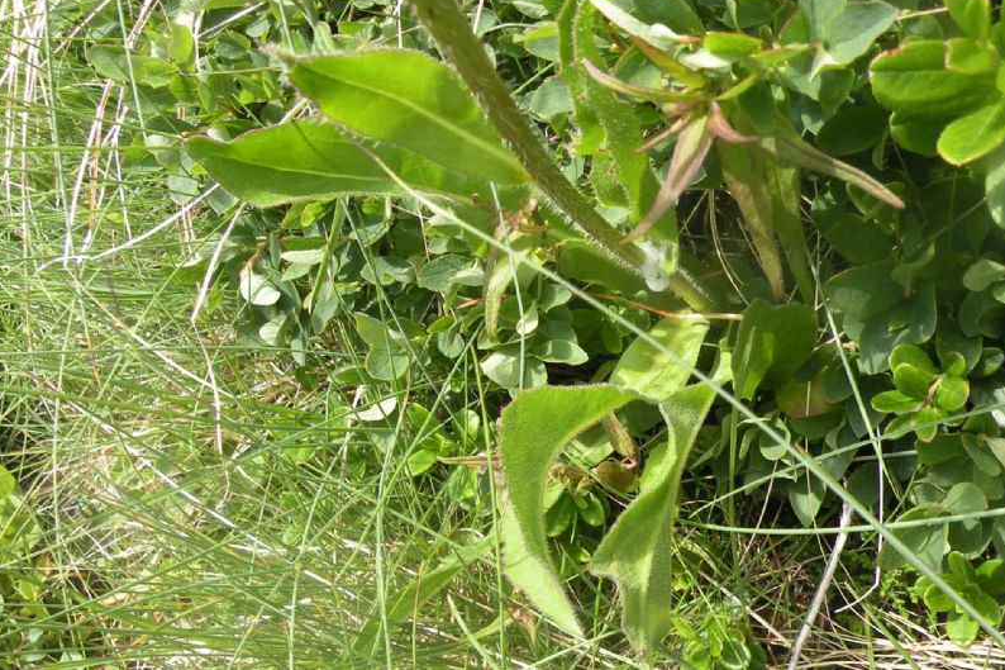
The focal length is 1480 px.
Comparing the dark green leaf located at column 406, row 107 with the spot at column 408, row 362, the nearer to the camera is the dark green leaf located at column 406, row 107.
The depth of the broad green leaf located at column 318, row 166 is 31 centimeters.
Of the spot at column 699, row 105 and the spot at column 468, row 316, the lower depth value goes to the spot at column 699, row 105.
The depth of the spot at column 620, row 469 is 36 centimeters.
